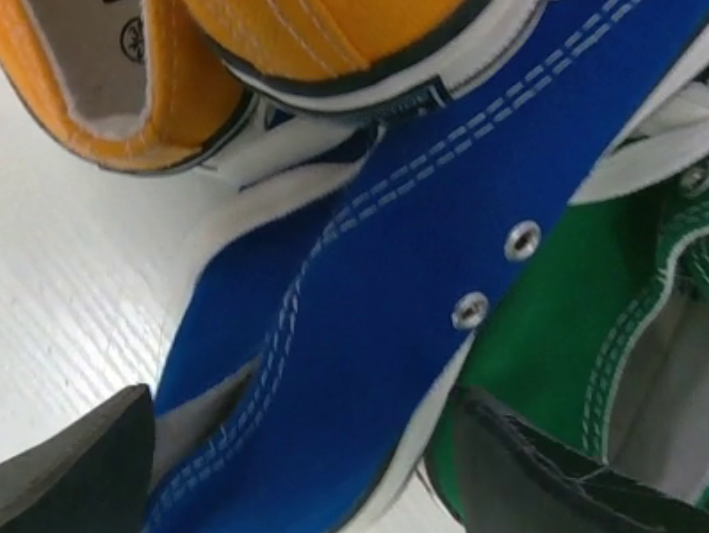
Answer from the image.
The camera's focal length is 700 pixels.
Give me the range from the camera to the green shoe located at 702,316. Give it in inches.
6.2

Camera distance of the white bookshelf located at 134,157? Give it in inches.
Not in the image.

